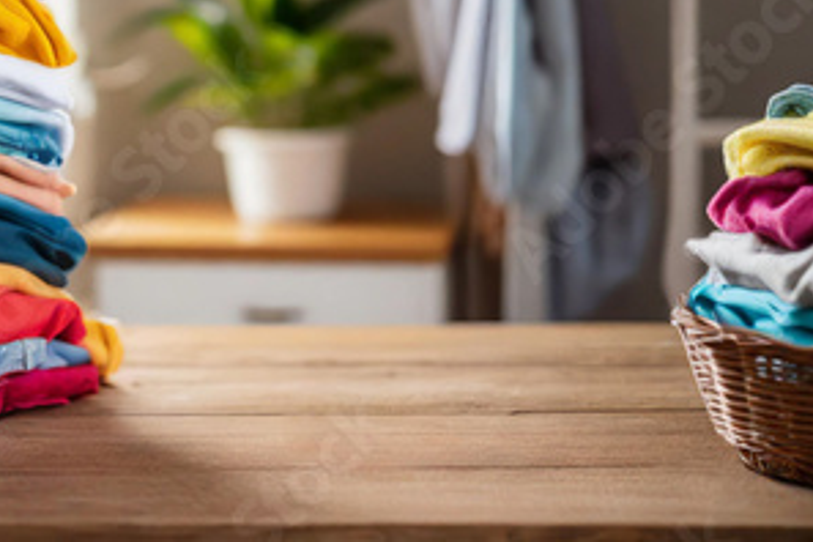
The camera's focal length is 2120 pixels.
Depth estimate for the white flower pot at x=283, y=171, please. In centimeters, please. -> about 266.1 cm
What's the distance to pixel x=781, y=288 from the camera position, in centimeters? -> about 109.3 cm
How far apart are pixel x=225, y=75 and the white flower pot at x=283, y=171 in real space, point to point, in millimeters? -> about 142 mm
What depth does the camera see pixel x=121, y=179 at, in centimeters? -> about 309.6 cm
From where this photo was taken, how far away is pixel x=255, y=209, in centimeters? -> about 269.4 cm
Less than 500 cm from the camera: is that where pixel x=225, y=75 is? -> yes
